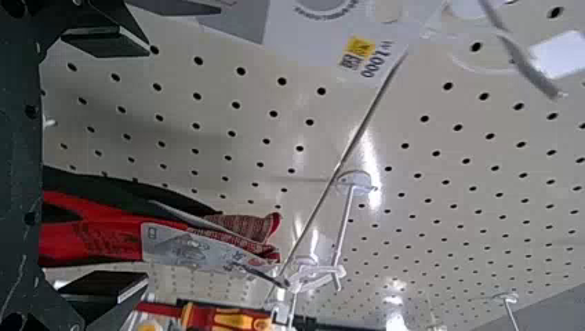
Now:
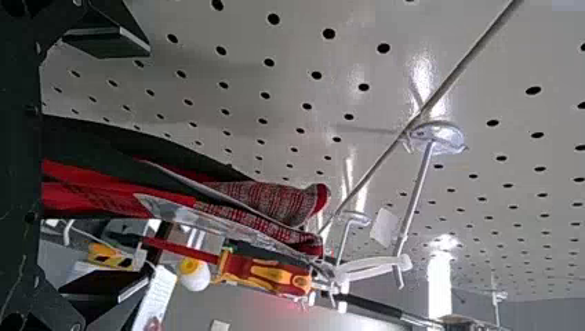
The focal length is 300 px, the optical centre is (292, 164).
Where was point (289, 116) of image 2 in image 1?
[246, 173]
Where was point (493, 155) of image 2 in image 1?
[395, 192]
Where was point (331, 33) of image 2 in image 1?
[275, 113]
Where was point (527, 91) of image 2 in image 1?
[402, 146]
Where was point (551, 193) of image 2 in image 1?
[441, 219]
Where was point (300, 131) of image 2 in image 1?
[254, 185]
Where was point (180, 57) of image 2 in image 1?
[162, 131]
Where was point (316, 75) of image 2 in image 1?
[266, 141]
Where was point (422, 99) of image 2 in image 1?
[341, 155]
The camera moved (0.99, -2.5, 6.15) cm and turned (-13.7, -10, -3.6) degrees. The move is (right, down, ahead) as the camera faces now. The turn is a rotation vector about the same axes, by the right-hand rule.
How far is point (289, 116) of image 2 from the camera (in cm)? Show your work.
In image 1: (246, 173)
Lens distortion: small
Without the rotation = (246, 173) rotated by (13.7, 10, 3.6) degrees = (300, 99)
Shift in y = 99 - 116 = -17 px
Pixels from centre = 99 - 164 = -65 px
Depth = (focal length * move down - pixels from centre * move ahead) / shift = (300 * (-2.5) - (-65) * 6.15) / (-17) = (-750 - (-399.75)) / (-17) = -350.25 / (-17) = 20.6 cm
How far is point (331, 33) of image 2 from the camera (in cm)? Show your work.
In image 1: (275, 113)
Lens distortion: small
Without the rotation = (275, 113) rotated by (13.7, 10, 3.6) degrees = (334, 34)
Shift in x = 334 - 331 = 3 px, too small to triangulate
Depth by eye ≈ 15.4 cm
